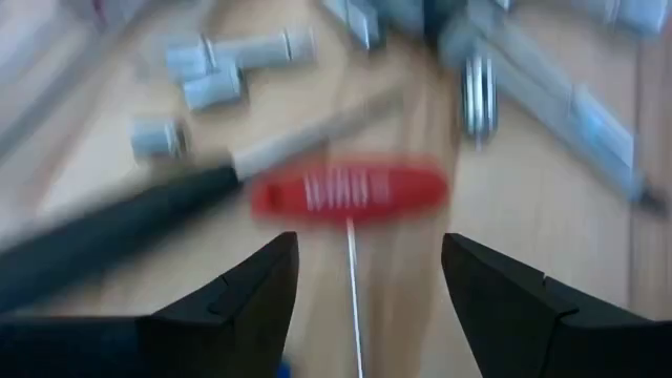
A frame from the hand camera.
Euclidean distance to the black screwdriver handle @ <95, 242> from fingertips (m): 0.104
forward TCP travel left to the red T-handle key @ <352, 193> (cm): 2.6
